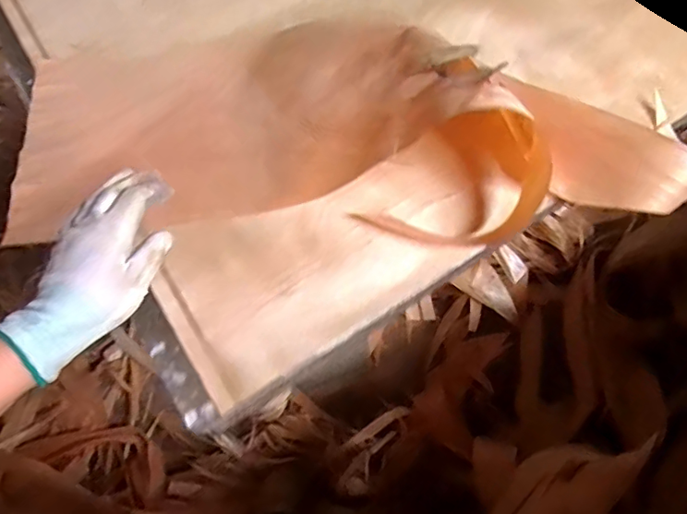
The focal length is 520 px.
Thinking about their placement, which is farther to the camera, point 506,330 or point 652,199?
point 506,330

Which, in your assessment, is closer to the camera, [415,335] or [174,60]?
[174,60]

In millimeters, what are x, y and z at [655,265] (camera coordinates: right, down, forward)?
(816, 22, 1323)

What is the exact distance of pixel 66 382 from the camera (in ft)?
4.381

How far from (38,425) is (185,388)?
998 mm

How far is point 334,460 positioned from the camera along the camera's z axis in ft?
3.486

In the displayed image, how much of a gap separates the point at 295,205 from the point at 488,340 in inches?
36.26

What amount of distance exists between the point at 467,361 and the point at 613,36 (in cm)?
86.5

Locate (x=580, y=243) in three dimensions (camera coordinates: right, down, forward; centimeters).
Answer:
(64.3, -3.7, 137.9)

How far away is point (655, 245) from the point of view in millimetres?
1332

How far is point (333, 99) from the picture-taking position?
0.618m

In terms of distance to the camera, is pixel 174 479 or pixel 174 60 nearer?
pixel 174 60

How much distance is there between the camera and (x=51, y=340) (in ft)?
1.190

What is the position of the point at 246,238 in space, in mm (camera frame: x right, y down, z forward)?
(-110, -21, 588)

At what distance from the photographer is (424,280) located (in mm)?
566

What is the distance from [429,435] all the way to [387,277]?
69.3 cm

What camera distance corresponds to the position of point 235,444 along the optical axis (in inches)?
47.85

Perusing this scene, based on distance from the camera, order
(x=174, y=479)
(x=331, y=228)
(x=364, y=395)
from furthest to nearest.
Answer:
(x=364, y=395) → (x=174, y=479) → (x=331, y=228)

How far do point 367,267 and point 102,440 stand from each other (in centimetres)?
103.2

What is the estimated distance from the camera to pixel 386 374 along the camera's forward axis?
133.2 cm

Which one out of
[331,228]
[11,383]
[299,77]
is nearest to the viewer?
[11,383]

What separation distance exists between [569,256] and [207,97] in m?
1.064

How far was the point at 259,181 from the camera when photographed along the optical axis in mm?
612
